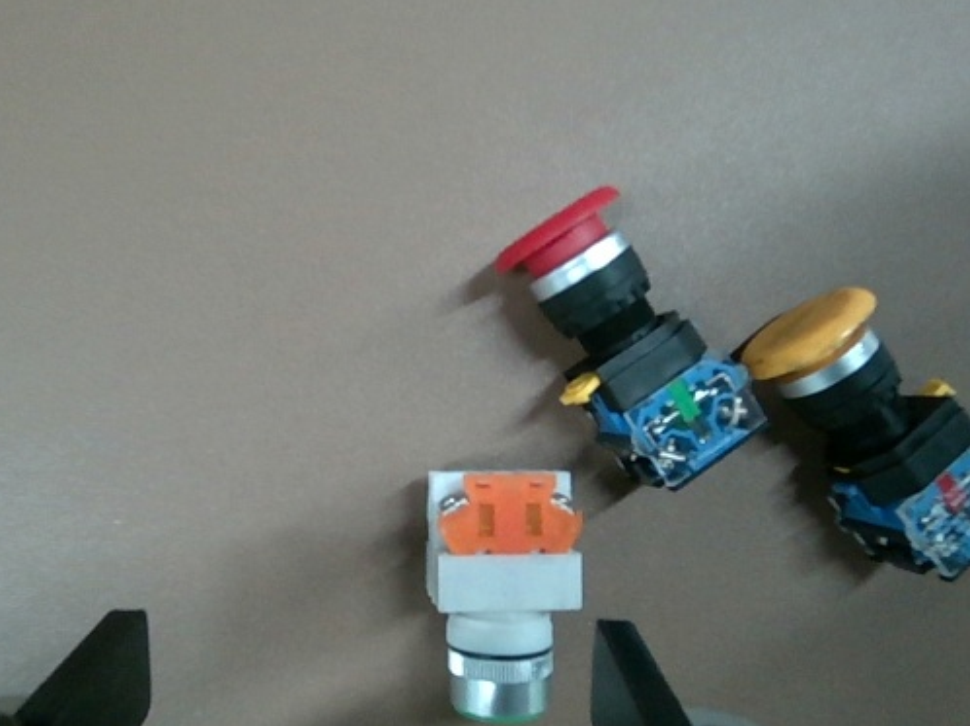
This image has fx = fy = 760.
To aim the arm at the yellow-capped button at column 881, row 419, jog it 0.132 metres to the right and 0.048 metres up.
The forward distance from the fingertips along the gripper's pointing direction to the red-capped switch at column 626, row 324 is 0.038 metres.
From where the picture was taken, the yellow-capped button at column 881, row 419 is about 0.198 metres away.
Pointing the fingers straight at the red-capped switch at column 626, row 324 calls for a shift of 0.064 metres to the right and 0.073 metres up.
